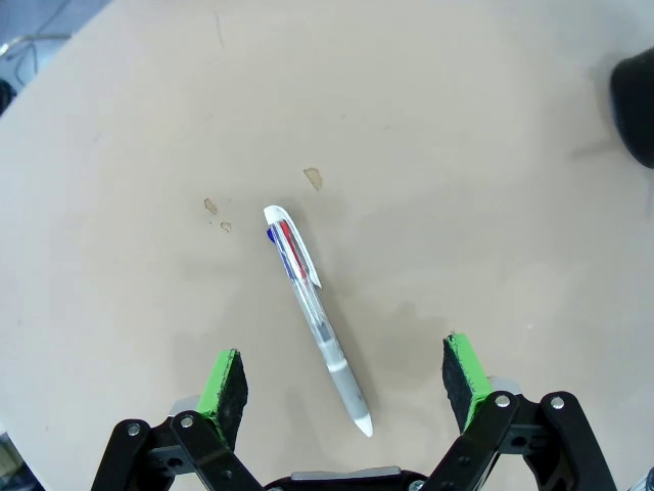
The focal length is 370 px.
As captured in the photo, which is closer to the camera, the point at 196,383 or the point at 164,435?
the point at 164,435

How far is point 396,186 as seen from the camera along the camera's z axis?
190 mm

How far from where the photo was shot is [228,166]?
0.627 feet

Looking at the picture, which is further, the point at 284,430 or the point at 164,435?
the point at 284,430

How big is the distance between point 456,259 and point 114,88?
227mm

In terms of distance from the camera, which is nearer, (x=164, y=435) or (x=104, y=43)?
(x=164, y=435)

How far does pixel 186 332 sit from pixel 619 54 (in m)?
0.343

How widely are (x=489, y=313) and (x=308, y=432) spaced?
0.129m

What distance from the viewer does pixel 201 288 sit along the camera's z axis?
0.199 m

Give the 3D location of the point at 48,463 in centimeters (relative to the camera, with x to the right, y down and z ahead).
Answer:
(-25.2, 19.3, 22.5)

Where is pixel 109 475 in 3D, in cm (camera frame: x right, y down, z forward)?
(-5.5, 5.7, 7.0)

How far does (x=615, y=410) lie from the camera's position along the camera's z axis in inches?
7.97

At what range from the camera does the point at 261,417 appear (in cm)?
20.7

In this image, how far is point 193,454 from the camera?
0.271ft

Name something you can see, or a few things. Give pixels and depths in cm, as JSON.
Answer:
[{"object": "white pen", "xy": [315, 315], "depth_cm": 19.1}, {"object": "worktop", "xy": [460, 153], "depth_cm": 18.6}]

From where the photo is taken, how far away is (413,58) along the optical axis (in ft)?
0.596

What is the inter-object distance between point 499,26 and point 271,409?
0.882 ft

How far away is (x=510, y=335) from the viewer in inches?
7.75
